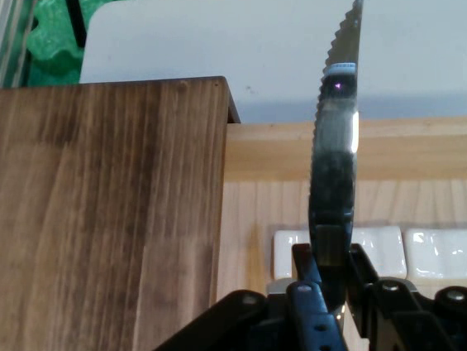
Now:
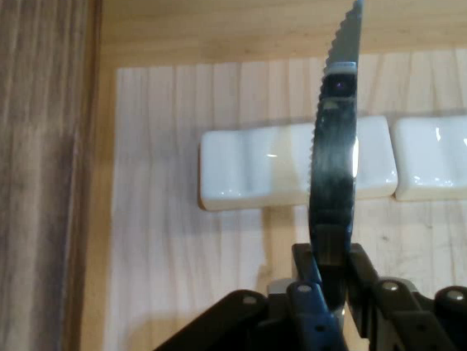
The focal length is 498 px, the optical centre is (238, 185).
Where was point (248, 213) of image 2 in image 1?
hidden
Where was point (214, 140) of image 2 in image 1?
[282, 236]
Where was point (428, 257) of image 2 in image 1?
hidden
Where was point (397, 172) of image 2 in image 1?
[406, 266]
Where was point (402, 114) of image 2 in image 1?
[412, 225]
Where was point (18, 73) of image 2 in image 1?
[181, 207]
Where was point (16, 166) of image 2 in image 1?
[180, 261]
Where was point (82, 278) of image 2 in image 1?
hidden
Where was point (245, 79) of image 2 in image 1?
[304, 194]
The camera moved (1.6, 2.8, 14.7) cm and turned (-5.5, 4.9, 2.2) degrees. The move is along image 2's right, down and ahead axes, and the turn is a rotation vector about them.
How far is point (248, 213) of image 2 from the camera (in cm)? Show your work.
Same point in image 1: hidden, so can't triangulate
Depth ≈ 28.5 cm
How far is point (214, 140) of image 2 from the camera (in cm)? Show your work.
Same point in image 1: (282, 236)
Lens distortion: small
Corrected for the turn = (282, 236) rotated by (5.5, -4.9, -2.2) degrees = (240, 187)
Parallax in y = 187 − 140 = 47 px
Pixels from centre = 187 − 185 = 2 px
Depth = (focal length × move down − pixels from centre × move ahead) / parallax = (498 × 2.8 − 2 × 14.7) / 47 = (1394.4 − 29.4) / 47 = 1365 / 47 = 29.0 cm
